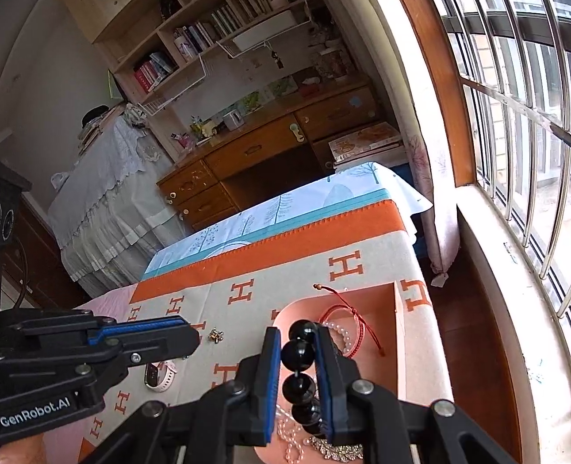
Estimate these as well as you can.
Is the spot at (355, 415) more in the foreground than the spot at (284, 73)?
yes

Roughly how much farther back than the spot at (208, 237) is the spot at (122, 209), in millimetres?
765 millimetres

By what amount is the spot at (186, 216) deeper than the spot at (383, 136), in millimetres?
649 millimetres

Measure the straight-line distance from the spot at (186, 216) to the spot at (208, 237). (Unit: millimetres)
934 millimetres

